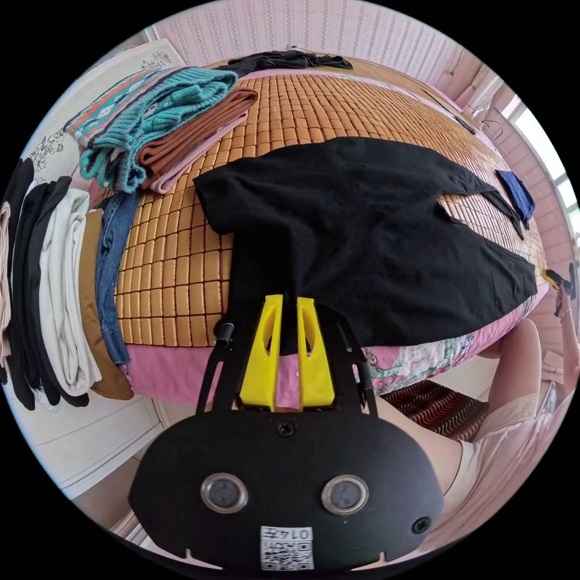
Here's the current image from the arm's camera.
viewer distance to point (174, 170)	236mm
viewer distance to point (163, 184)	240mm
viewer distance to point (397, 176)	226mm
